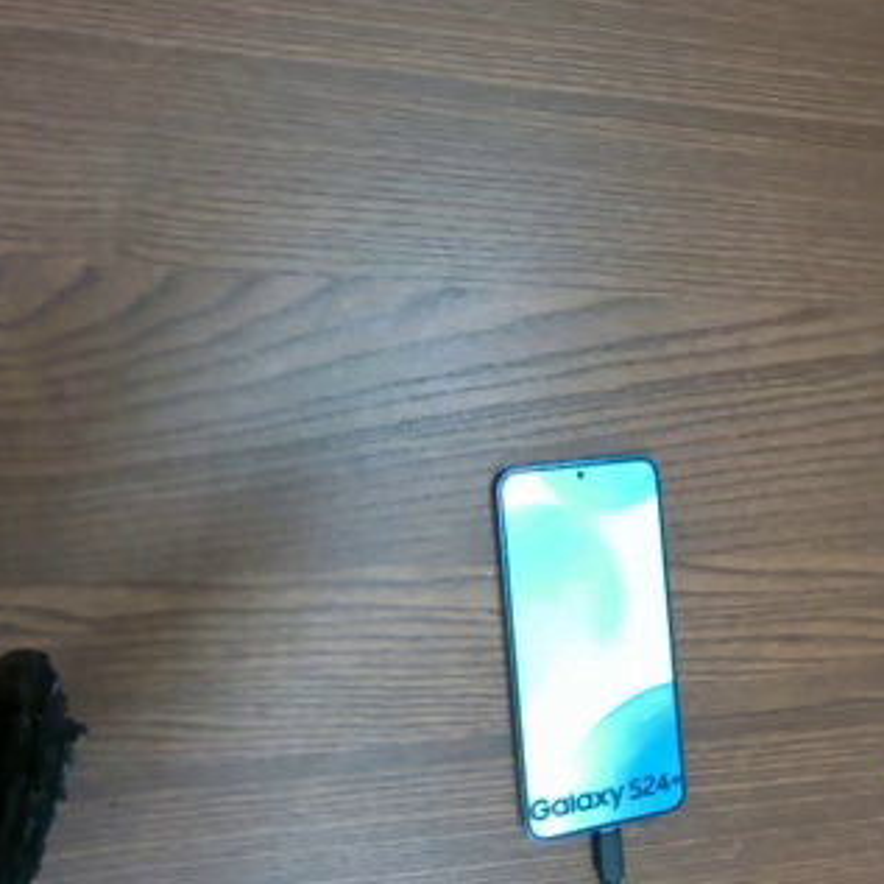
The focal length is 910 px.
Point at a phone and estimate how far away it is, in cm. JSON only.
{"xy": [581, 517], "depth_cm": 39.6}
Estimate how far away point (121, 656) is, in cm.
34.4
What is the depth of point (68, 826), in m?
0.335
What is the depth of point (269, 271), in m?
0.369
